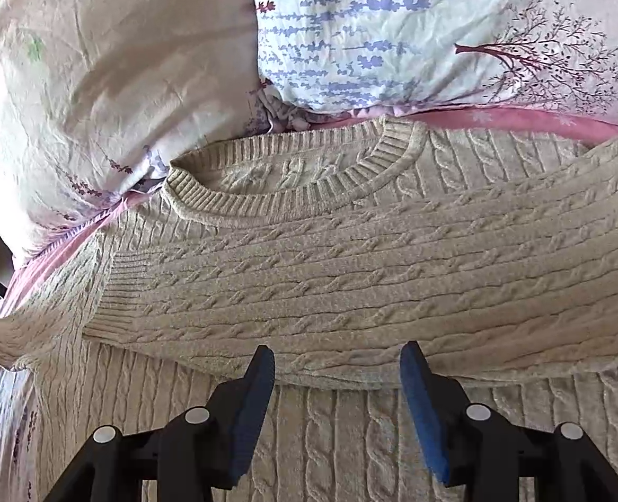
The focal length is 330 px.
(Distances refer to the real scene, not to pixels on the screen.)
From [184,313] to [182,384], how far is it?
0.163 feet

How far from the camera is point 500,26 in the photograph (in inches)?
5.85

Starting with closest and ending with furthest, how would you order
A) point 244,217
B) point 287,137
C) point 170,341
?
point 170,341 < point 244,217 < point 287,137

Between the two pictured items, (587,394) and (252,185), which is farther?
(252,185)

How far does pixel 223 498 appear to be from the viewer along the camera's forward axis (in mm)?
127

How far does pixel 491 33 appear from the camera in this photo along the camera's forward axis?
0.155 m

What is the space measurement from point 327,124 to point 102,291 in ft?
0.819

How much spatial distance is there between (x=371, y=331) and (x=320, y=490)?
0.082 metres

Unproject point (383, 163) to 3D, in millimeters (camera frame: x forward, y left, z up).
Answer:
(220, -52, 62)

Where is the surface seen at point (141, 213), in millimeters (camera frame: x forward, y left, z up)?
(295, 167, 39)

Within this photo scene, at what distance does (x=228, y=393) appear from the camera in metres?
0.086

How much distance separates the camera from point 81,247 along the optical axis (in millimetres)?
318

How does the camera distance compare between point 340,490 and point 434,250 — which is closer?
point 340,490

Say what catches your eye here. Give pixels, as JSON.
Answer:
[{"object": "cream cable-knit sweater", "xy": [391, 269]}]

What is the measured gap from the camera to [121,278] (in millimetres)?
252

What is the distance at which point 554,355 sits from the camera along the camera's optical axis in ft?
0.355

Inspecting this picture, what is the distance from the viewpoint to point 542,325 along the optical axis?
4.76 inches

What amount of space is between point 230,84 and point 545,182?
244 millimetres
